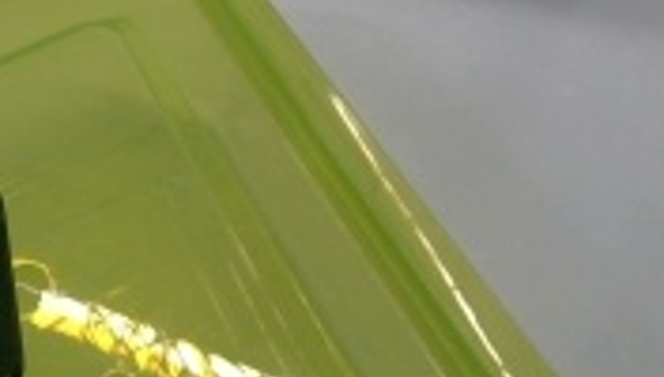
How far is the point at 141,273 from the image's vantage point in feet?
0.578

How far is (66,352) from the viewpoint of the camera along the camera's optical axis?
0.167 m

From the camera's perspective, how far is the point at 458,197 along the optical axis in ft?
0.585

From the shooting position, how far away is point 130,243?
181mm

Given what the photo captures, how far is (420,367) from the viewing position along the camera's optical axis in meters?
0.158

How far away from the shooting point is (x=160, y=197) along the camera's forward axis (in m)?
0.187

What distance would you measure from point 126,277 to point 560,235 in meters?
0.092

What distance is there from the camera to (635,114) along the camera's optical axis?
0.185m

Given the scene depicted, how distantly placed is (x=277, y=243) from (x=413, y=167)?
3.5cm

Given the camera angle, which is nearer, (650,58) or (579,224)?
(579,224)

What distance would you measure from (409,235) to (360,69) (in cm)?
5.0

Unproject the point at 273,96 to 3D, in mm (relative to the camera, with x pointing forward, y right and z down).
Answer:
(199, -14, -22)

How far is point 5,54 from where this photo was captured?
0.715 ft

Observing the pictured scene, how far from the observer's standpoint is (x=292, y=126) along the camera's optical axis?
0.193m

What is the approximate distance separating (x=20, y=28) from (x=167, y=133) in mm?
60

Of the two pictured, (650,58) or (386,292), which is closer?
(386,292)

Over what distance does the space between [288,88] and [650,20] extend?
9.1 centimetres

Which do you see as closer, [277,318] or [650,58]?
[277,318]

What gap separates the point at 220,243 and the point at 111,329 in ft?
0.094

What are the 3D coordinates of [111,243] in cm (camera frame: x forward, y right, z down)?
(18.2, -4.9, 1.2)

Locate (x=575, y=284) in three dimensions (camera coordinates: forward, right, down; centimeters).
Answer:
(16.3, 4.8, 1.9)
